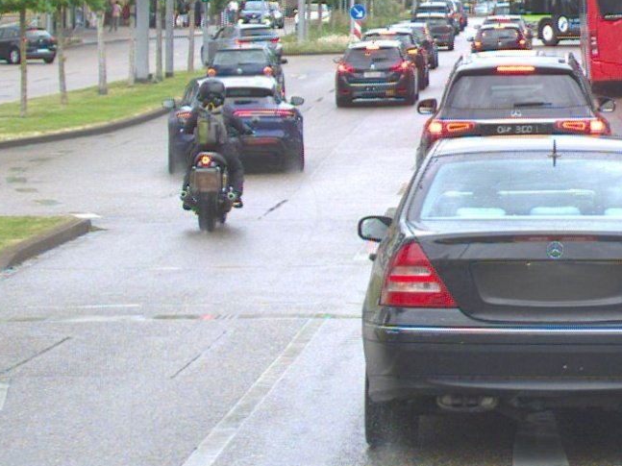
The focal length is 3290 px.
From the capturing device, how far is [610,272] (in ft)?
44.1

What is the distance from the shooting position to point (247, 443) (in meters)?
15.0

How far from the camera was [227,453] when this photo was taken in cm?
1463

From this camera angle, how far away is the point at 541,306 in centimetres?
1346

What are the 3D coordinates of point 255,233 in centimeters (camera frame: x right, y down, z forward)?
(-55, 0, 3304)

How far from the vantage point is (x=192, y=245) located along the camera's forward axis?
3176cm

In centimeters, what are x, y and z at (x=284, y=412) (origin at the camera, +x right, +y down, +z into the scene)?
(-13, 89, 1654)

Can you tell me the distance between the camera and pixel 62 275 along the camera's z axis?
1090 inches

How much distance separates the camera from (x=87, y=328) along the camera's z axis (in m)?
22.5

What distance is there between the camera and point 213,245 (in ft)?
104

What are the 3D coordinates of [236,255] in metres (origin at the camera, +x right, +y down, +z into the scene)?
(-0.67, 0.20, 29.97)

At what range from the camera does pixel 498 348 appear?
13347mm
